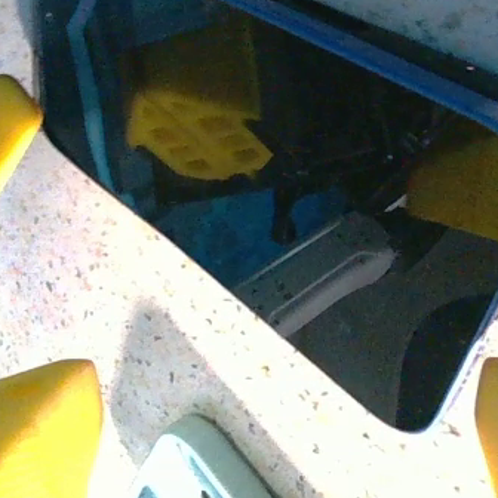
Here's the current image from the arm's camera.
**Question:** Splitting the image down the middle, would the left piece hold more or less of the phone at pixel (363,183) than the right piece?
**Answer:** Less

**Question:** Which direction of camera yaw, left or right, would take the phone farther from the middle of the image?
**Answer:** Left

